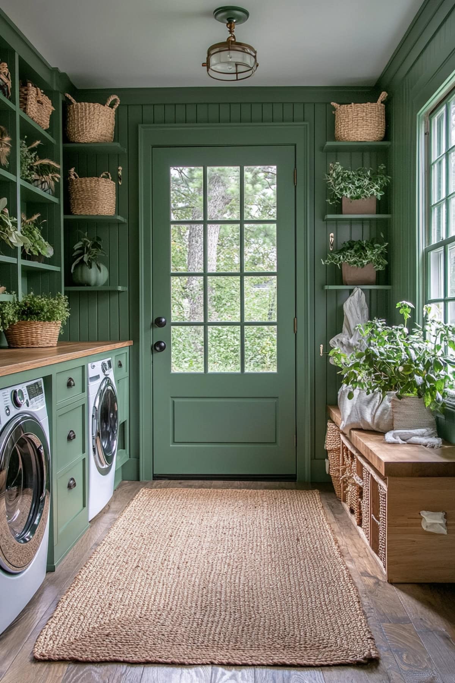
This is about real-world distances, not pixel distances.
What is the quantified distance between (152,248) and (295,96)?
4.60 feet

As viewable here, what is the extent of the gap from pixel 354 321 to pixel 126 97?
2171 mm

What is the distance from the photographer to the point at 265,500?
11.1 feet

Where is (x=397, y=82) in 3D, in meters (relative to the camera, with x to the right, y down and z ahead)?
(1.03, -1.56, 3.39)

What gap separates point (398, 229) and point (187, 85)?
5.58 ft

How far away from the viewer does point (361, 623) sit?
1.99 metres

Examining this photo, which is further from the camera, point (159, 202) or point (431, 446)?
point (159, 202)

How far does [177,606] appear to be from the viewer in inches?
82.9

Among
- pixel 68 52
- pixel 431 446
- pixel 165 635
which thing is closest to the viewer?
pixel 165 635

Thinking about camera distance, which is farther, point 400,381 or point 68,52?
point 68,52

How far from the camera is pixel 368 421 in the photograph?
2.90 metres

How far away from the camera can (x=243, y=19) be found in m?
2.89

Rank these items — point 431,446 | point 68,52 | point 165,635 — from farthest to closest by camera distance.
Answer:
point 68,52 → point 431,446 → point 165,635

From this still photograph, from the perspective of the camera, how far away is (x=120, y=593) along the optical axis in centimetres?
221

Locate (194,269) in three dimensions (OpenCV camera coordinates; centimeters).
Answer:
(-22, -49, 384)

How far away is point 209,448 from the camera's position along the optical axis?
384 cm

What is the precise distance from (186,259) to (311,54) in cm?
147

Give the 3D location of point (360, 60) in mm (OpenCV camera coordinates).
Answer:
(805, -1699, 3406)

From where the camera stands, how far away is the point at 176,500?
11.2ft

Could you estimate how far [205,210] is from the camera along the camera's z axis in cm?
382

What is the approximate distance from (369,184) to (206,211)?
3.54ft

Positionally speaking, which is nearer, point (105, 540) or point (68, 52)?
point (105, 540)

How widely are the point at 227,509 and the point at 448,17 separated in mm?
2728
